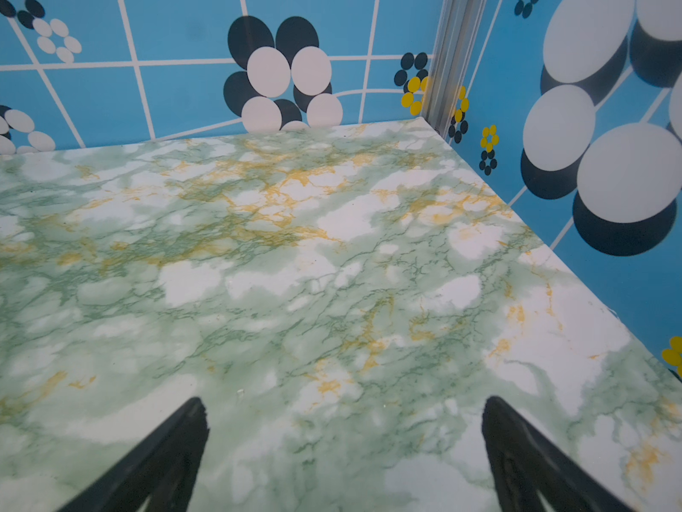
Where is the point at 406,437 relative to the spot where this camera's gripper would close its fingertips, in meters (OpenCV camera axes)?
(0.038, 0.044, 0.064)

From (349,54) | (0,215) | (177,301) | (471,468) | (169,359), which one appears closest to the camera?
(471,468)

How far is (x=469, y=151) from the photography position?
0.434 meters

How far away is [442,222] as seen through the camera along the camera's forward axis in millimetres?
279

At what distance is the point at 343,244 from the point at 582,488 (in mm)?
201

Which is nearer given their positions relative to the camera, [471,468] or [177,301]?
[471,468]

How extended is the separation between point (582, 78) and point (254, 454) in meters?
0.396

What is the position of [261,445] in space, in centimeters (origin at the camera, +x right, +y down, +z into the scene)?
(-4.2, 9.4, 15.4)

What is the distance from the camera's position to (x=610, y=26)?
0.248 metres

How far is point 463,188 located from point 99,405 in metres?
0.346

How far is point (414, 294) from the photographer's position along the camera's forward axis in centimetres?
22.2

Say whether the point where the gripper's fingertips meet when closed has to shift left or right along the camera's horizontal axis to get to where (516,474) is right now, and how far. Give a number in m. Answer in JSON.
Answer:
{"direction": "right", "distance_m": 0.052}

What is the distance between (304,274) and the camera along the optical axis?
0.228 meters

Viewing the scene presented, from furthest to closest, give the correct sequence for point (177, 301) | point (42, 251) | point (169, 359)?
point (42, 251) > point (177, 301) > point (169, 359)

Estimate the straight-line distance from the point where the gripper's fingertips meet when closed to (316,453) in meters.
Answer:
0.075

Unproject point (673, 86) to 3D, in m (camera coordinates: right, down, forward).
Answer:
(0.251, -0.120, 0.218)

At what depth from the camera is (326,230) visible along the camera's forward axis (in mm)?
262

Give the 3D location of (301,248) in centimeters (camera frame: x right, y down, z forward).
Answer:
(-3.3, -0.7, 24.7)

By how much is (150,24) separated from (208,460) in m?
0.403

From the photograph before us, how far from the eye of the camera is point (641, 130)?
0.240 m

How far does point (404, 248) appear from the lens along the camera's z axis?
253mm

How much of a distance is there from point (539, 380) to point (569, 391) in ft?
0.056

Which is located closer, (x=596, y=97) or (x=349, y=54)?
(x=596, y=97)

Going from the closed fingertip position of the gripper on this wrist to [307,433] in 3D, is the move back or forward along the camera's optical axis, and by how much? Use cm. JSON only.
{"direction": "forward", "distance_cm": 6.3}

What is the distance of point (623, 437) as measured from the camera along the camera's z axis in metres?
0.166

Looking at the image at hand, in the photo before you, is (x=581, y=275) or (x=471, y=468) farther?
(x=581, y=275)

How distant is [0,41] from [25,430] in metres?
0.370
